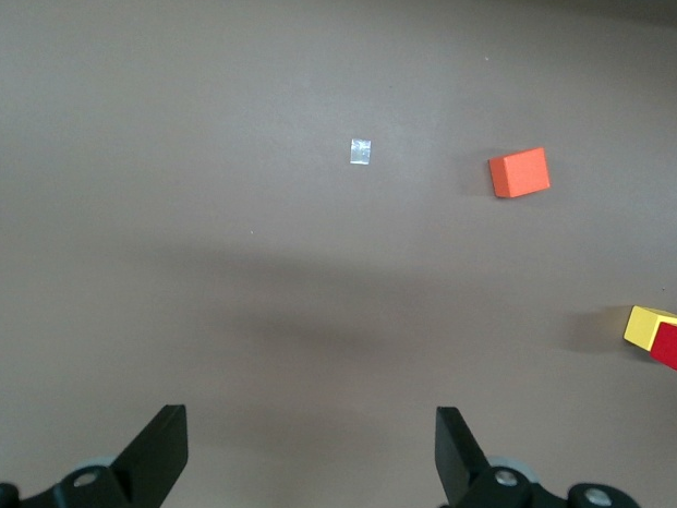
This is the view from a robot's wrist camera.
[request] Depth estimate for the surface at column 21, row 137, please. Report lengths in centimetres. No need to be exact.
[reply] I'd say 52 cm.
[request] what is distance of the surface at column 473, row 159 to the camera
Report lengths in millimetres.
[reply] It's 539 mm away.
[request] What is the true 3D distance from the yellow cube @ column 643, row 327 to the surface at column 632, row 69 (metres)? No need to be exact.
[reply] roughly 0.33 m
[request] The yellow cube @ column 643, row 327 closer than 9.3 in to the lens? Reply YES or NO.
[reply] NO
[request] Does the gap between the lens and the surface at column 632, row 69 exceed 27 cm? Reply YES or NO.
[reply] YES
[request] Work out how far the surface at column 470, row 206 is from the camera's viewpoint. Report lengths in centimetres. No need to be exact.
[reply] Somewhere near 55 cm.
